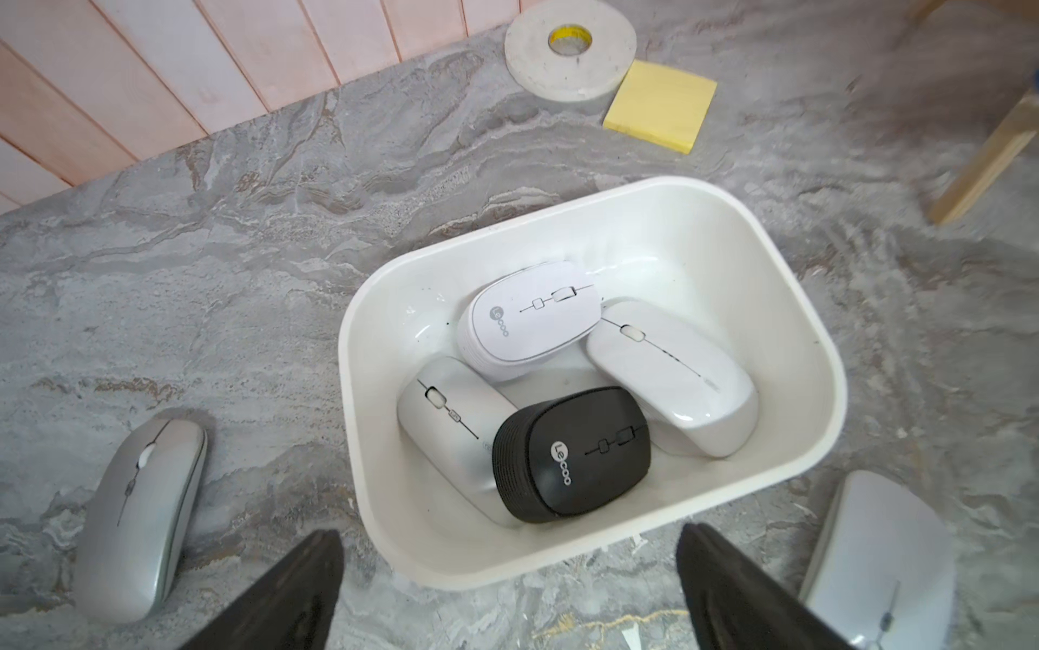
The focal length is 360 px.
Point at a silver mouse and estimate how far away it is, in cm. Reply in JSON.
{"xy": [138, 511], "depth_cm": 21.4}
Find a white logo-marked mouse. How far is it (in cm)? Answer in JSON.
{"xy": [683, 377], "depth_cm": 21.2}
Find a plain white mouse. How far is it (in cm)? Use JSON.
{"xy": [878, 585], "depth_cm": 18.5}
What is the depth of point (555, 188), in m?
0.298
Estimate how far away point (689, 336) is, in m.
0.227
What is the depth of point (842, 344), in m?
0.244
